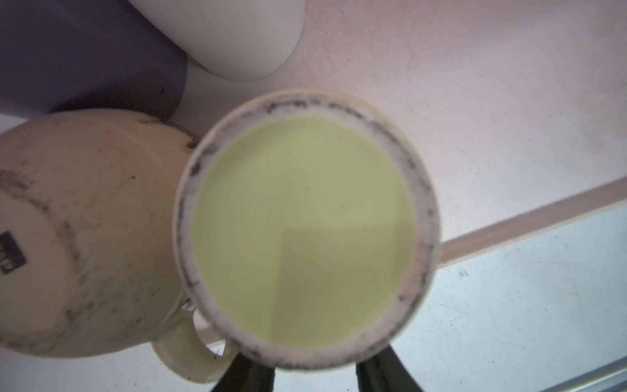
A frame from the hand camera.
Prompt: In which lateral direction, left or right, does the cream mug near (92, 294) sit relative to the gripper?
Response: Left.

